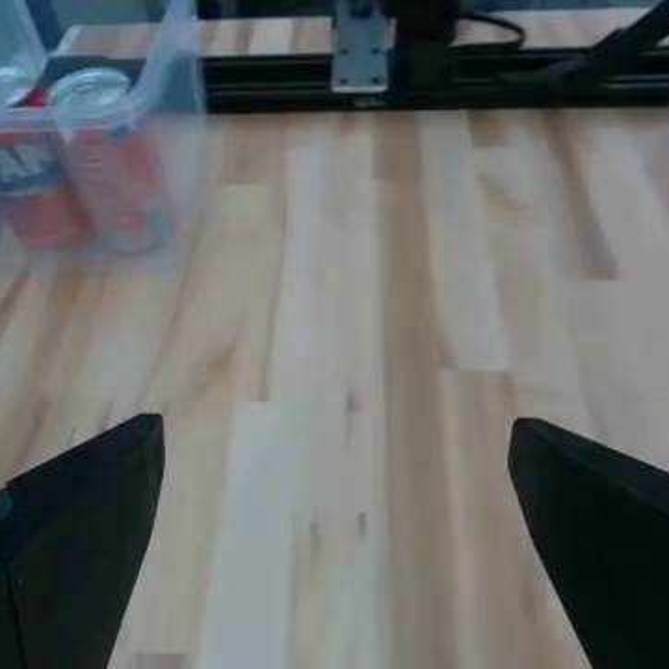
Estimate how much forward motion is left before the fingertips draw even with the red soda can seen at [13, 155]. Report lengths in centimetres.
About 29.7 cm along the axis.

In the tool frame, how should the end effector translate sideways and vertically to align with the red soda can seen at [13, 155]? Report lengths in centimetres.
Shift 18.3 cm to the left and 3.6 cm up.

